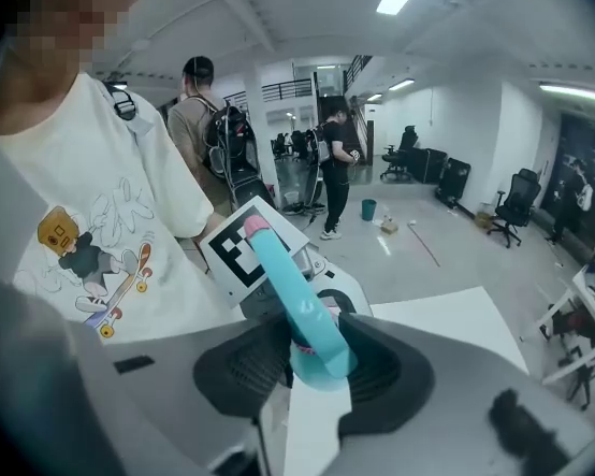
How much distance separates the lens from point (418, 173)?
2990mm

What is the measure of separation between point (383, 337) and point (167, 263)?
0.904ft

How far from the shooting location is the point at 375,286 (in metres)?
1.556

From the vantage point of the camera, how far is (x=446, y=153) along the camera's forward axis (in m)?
2.387

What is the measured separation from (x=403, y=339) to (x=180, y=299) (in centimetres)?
28.4

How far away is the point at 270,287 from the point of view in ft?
0.507

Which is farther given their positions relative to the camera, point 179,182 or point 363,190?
point 363,190

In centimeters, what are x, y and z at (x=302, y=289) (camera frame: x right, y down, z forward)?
(0.2, 2.5, 7.6)

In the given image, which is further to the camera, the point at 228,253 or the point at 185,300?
the point at 185,300

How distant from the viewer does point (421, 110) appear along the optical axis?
2621 mm

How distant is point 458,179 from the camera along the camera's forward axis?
2.225m

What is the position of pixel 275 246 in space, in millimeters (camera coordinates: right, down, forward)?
(-11, 4, 84)

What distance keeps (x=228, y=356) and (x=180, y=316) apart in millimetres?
220

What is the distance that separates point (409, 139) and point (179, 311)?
15.681 feet

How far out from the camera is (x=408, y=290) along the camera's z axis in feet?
4.673

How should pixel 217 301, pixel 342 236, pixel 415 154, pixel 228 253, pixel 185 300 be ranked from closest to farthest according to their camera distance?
pixel 228 253, pixel 185 300, pixel 217 301, pixel 342 236, pixel 415 154

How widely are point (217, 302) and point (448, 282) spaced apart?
2.178 metres

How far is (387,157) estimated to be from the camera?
341.3cm

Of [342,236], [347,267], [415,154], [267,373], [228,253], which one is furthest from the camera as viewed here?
[415,154]

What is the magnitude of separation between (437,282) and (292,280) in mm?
2110

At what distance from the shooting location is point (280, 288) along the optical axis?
3.02 inches

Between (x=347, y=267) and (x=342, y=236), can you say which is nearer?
(x=347, y=267)

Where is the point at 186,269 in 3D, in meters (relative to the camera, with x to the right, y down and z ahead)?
(-0.193, 0.054, 0.254)
